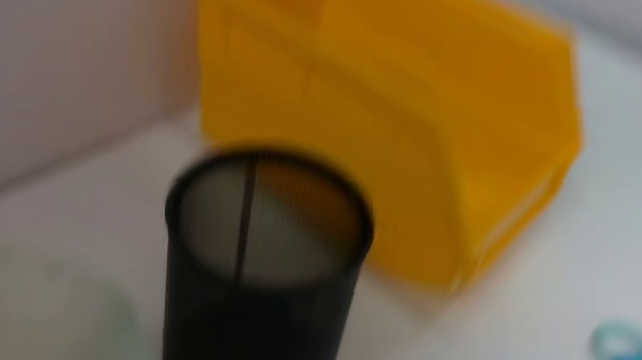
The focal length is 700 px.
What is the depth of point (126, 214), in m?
0.412
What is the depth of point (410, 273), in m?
0.393
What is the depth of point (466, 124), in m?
0.471
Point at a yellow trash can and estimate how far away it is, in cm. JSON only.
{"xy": [395, 26], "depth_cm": 47.4}
